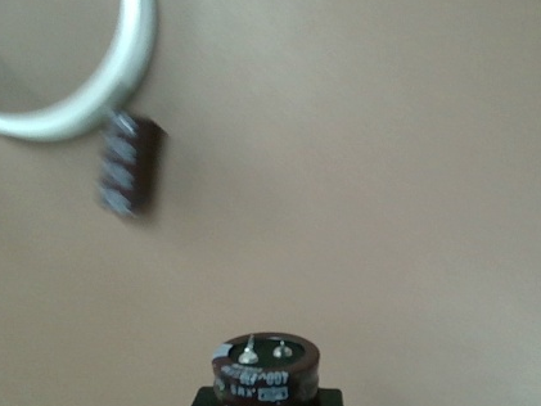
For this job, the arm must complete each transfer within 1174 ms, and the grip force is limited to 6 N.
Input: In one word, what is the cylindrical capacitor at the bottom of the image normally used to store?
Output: Charge
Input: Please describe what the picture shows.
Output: The picture shows a dark brown cylindrical capacitor at the bottom edge, with a blurred dark brown object bearing pale markings and part of a white curved object at the upper left, against a plain beige-brown surface.
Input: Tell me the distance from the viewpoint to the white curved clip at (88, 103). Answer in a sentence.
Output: It's 0.330m away.
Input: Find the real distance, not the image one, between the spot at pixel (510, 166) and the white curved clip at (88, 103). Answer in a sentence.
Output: I get 0.270m.
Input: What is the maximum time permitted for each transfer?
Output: 1174 ms
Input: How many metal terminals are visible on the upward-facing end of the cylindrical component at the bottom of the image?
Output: There are two metal terminals visible.
